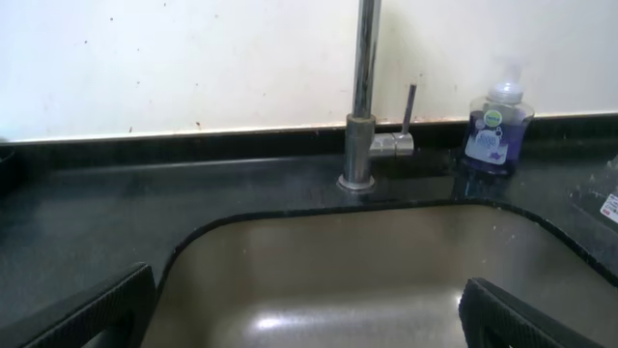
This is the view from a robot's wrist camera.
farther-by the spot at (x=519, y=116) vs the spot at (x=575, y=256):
10.1 cm
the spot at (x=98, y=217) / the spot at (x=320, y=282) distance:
29.7 cm
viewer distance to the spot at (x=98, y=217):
38.6 cm
